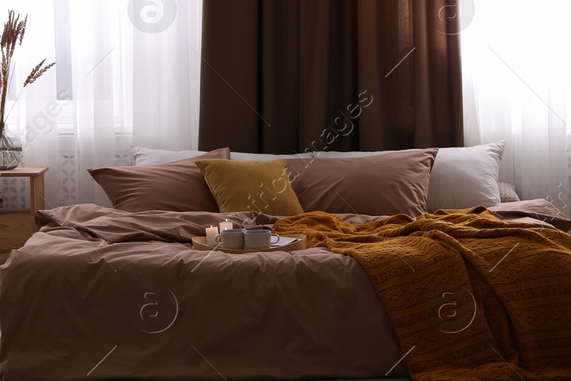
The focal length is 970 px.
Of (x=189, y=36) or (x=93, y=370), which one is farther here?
(x=189, y=36)

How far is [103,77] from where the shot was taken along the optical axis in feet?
15.0

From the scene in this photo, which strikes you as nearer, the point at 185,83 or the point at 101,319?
the point at 101,319

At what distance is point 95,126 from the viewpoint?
455cm

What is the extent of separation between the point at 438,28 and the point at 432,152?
0.69 metres

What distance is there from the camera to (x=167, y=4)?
4.56m

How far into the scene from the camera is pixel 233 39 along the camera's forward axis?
4488mm

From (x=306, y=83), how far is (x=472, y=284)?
5.53 ft

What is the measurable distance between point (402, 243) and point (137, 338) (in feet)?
2.98

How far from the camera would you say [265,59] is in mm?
4516

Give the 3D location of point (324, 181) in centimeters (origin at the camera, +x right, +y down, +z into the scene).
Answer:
(16, -4, 402)

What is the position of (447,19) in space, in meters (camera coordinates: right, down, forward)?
(0.75, -0.79, 4.49)

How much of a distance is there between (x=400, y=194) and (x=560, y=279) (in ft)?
3.13

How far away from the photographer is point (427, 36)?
4.46 m

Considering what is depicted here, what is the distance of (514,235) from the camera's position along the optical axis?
3250 millimetres

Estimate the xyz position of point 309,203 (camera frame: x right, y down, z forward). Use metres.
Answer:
(0.10, 0.05, 4.01)

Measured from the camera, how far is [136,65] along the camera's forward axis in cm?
455

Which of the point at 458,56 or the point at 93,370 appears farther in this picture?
the point at 458,56

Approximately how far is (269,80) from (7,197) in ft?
4.47

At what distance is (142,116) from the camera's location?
15.0 feet

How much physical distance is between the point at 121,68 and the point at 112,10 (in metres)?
0.27
